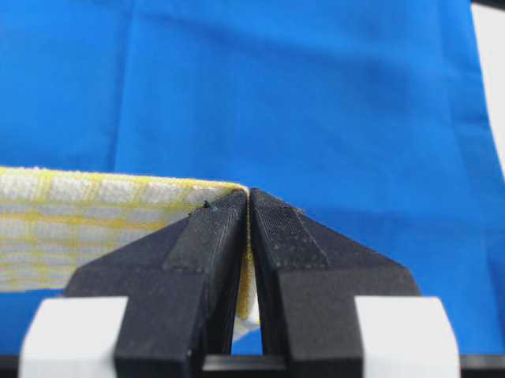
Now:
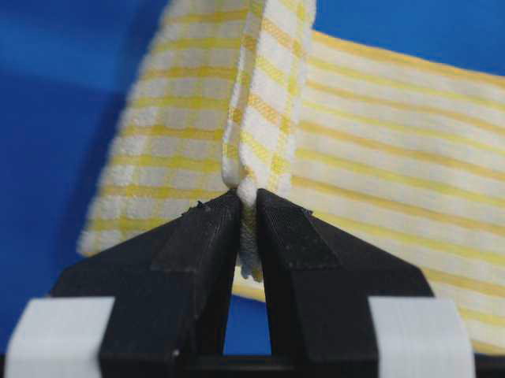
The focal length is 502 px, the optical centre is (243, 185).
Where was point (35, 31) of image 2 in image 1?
out of view
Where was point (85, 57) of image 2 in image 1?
out of view
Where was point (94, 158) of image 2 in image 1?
out of view
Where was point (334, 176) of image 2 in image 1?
out of view
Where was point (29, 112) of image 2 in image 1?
out of view
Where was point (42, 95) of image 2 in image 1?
out of view
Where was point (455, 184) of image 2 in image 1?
out of view
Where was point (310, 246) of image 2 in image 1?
on the gripper
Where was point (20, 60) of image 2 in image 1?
out of view
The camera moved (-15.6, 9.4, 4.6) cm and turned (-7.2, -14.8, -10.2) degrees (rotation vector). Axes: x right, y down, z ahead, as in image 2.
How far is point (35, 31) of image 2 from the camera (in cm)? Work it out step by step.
In image 1: out of view, so can't triangulate
Depth by eye ≈ 24.9 cm
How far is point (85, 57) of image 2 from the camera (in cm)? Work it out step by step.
In image 1: out of view, so can't triangulate
Depth by eye ≈ 24.7 cm
